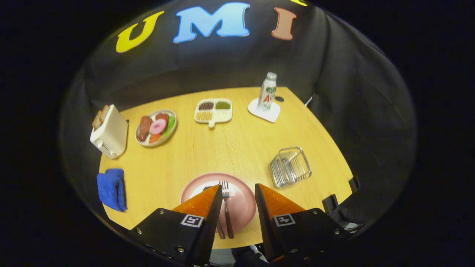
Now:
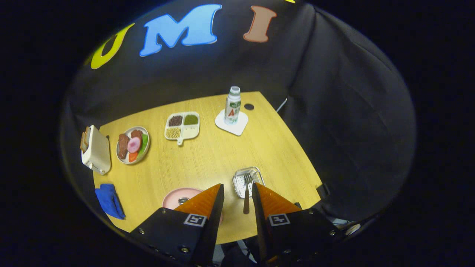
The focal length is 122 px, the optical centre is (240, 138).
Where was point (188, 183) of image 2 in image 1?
[218, 168]
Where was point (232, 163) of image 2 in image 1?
[268, 149]
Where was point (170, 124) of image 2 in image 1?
[200, 108]
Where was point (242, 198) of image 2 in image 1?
[277, 187]
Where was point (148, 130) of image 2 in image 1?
[176, 113]
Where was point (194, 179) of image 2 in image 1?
[225, 164]
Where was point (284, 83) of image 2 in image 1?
[309, 81]
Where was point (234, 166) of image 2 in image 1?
[270, 152]
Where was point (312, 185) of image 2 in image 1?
[345, 178]
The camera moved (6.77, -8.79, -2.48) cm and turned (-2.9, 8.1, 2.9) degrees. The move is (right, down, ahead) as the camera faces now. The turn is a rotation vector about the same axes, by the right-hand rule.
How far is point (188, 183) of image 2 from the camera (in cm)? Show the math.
Same point in image 1: (218, 168)
Lens distortion: too large to triangulate
Depth by eye ~ 36.6 cm
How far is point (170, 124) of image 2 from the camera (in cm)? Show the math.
Same point in image 1: (200, 108)
Lens distortion: too large to triangulate
Depth by eye ~ 48.8 cm
